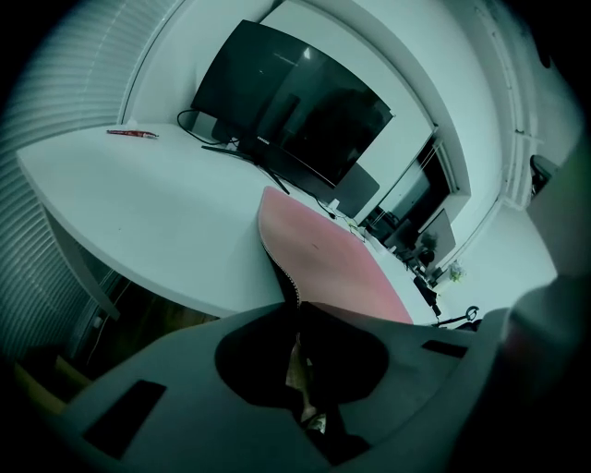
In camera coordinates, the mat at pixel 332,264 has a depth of 26.3 cm.
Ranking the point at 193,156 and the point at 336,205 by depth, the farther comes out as the point at 336,205.
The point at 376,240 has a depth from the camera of 67.9 cm.
